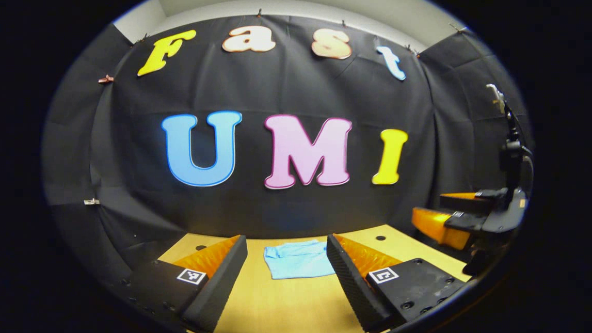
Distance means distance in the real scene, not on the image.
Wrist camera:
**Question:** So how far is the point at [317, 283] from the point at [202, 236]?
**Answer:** Approximately 22.7in.

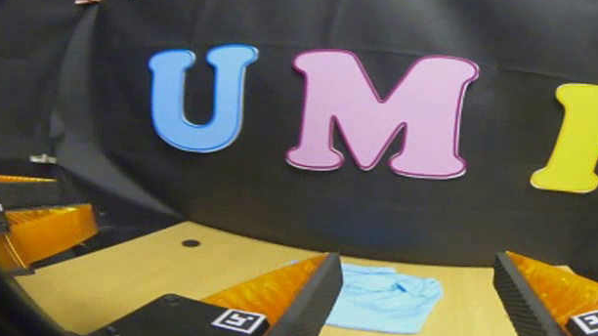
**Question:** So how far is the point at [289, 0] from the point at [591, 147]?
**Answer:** Approximately 29.5in.

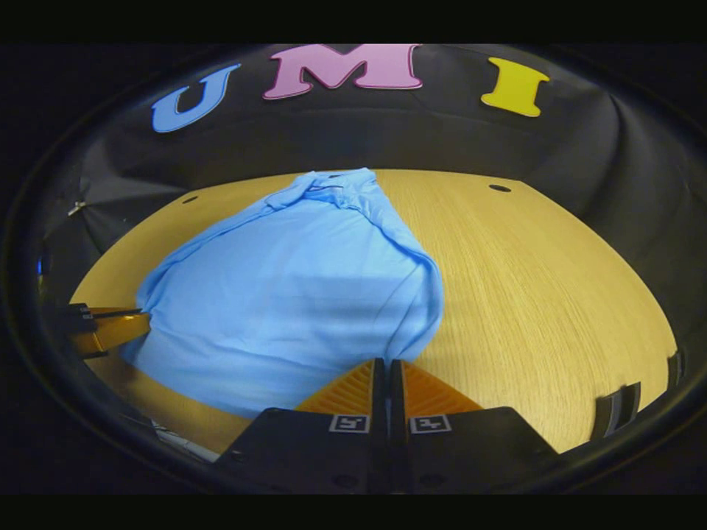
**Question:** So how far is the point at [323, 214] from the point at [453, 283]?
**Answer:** Approximately 9.1in.

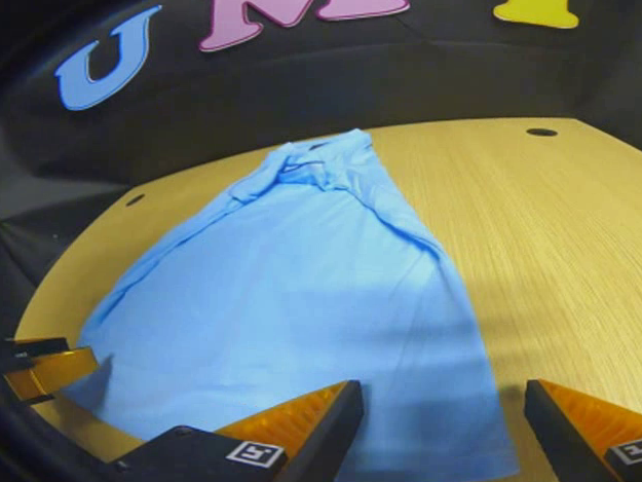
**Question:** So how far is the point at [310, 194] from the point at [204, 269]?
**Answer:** Approximately 6.8in.

